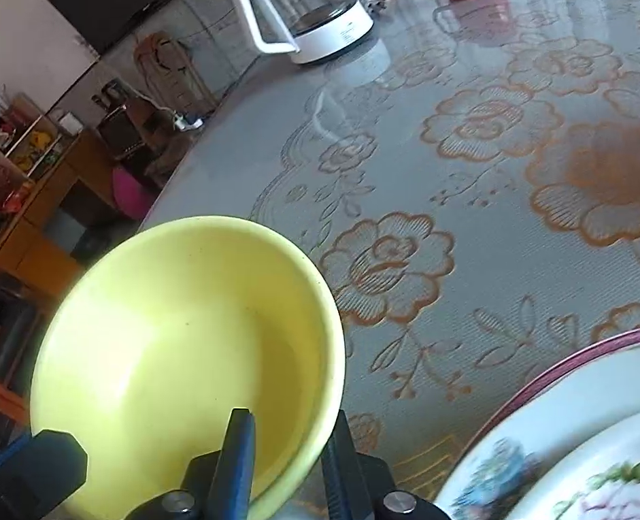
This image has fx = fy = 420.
1. From this vantage point, how far off is the point at column 171, row 87, in meters? Reply in plain English.
From where the picture was taken, the point at column 171, row 87 is about 2.05 meters away.
2. From where this photo was taken, how far away is the point at column 402, row 516, in meters? Reply in plain English.
The distance between the lens and the point at column 402, row 516 is 0.07 meters.
3. How far from the point at column 442, row 442 is the point at column 55, row 101, in meters? Reply in plain English.
The vector from the point at column 55, row 101 to the point at column 442, row 442 has a length of 3.07 meters.
